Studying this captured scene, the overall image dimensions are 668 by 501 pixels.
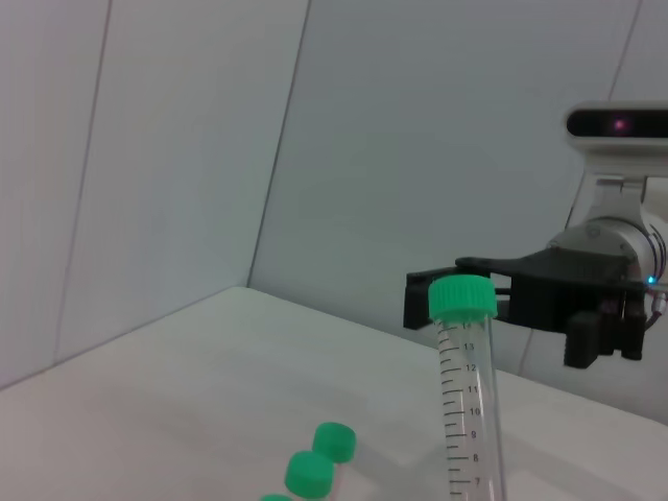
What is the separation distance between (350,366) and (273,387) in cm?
12.6

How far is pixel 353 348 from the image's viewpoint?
0.765m

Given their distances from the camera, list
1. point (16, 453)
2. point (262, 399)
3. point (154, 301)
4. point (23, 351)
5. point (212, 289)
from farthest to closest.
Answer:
point (212, 289) > point (154, 301) > point (262, 399) > point (23, 351) > point (16, 453)

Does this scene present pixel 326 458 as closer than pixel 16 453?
Yes

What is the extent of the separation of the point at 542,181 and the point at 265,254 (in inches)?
14.74

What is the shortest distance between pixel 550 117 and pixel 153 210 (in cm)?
46.8

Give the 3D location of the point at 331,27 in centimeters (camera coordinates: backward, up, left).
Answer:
(-80.6, 28.4, -0.5)

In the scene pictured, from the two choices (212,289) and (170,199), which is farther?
(212,289)

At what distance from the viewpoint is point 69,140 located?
463mm

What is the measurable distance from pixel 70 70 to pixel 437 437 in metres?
0.436

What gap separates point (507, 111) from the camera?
2.510 feet

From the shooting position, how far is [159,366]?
0.592 m

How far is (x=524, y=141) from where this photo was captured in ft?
2.514

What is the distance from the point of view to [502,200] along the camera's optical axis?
0.785m

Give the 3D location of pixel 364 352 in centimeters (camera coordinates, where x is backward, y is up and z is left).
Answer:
(-76.3, -12.0, -4.5)

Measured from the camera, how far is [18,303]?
472mm

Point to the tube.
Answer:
(466,398)

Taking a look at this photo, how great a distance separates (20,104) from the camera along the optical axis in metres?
0.409
